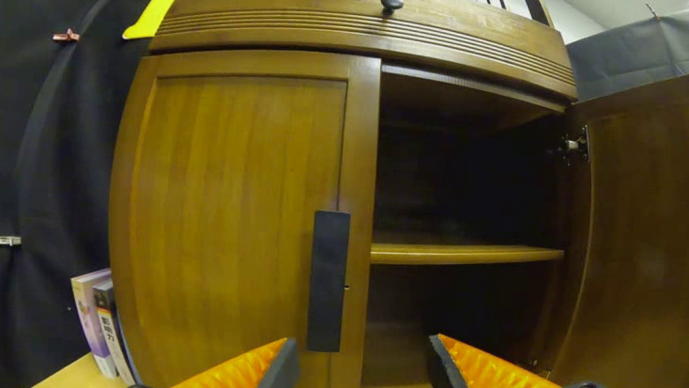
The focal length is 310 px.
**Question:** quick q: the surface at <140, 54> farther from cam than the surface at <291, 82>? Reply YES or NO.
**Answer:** YES.

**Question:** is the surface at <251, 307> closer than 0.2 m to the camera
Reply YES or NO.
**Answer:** NO.

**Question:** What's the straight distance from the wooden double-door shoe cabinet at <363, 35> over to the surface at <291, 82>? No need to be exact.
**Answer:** About 0.10 m.

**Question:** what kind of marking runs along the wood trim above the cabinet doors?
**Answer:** parallel horizontal grooves

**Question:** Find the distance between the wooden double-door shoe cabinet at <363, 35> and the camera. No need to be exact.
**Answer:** That's 0.29 m.

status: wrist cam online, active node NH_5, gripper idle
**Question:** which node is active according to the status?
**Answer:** The active node is NH_5.

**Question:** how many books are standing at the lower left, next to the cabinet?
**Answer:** at least two

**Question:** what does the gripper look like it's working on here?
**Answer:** It looks like it's opening or closing the cabinet doors.

